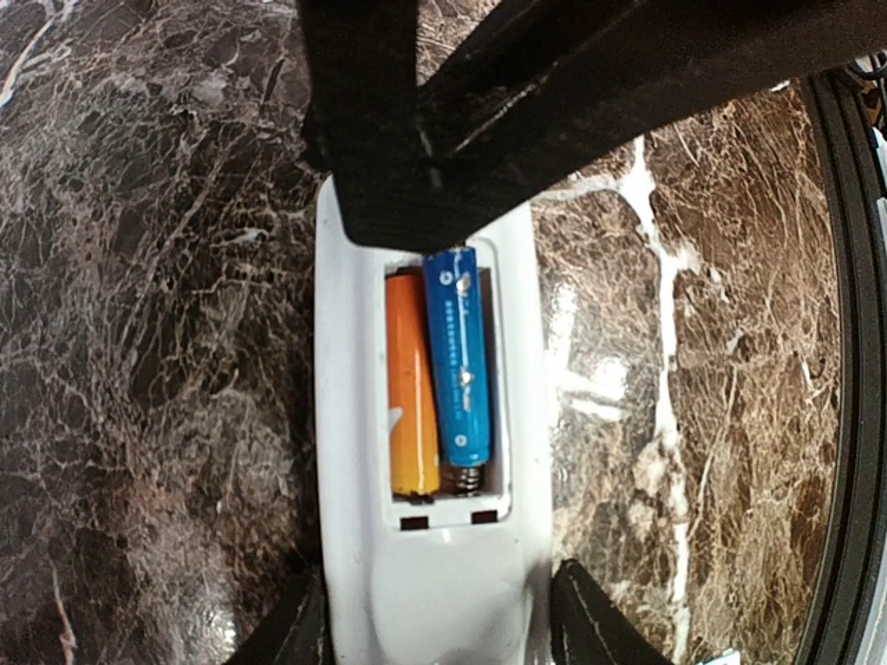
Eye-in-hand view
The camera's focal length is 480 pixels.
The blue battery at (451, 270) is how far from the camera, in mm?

89 mm.

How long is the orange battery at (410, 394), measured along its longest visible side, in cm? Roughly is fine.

4 cm.

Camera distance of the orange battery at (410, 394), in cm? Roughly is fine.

9 cm.

